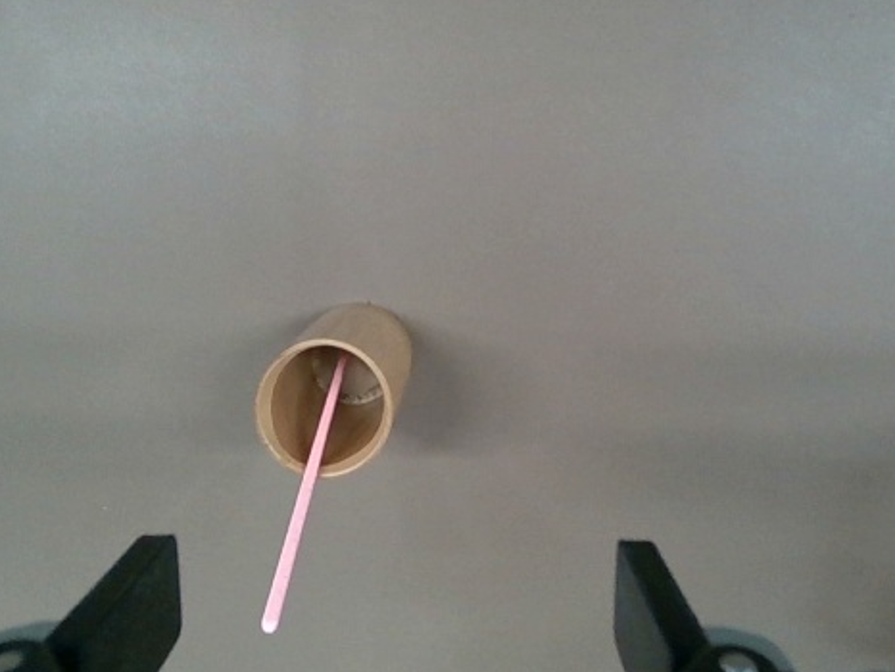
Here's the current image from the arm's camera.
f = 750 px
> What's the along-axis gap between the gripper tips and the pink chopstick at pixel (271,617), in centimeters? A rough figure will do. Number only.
17
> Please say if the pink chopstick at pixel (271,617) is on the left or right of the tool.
left
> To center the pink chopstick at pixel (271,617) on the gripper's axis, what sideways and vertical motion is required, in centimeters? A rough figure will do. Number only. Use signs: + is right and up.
[-7, -12]
